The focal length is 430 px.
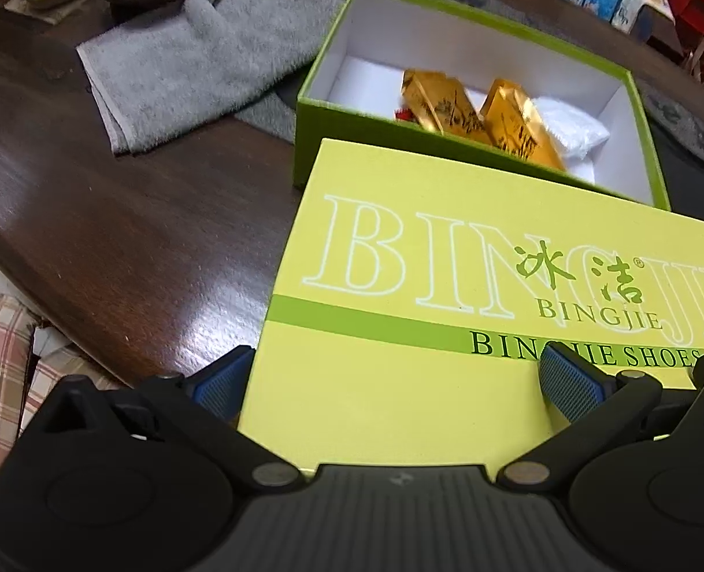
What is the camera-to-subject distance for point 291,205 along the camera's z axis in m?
0.33

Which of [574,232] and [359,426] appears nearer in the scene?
[359,426]

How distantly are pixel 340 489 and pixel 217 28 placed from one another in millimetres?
442

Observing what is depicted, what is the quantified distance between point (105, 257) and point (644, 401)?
336mm

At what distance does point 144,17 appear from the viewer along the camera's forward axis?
38.8 cm

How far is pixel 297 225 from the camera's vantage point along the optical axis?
0.581 ft

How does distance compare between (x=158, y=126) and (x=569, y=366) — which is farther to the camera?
(x=158, y=126)

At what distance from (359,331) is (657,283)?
0.16m

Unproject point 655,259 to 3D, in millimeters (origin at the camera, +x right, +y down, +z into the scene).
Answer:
(164, -11, 192)

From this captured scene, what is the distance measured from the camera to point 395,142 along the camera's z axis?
0.875 feet

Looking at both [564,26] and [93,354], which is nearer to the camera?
[93,354]

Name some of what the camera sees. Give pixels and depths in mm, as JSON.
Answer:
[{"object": "white packet", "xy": [571, 126], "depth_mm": 359}, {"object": "dark wooden table", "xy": [76, 207], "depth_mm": 304}, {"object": "open green box", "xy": [355, 122], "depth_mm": 258}, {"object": "yellow-green shoe-box lid", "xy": [450, 254], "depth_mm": 177}, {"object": "grey towel", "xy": [191, 63], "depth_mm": 370}]

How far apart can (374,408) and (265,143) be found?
0.28 metres

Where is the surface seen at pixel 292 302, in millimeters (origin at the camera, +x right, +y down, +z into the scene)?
(-21, 6, 153)

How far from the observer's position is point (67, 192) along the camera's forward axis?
0.31 metres

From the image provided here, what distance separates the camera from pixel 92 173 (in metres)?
0.32

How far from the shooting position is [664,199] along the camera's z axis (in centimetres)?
26.3

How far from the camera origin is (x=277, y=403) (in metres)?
0.13
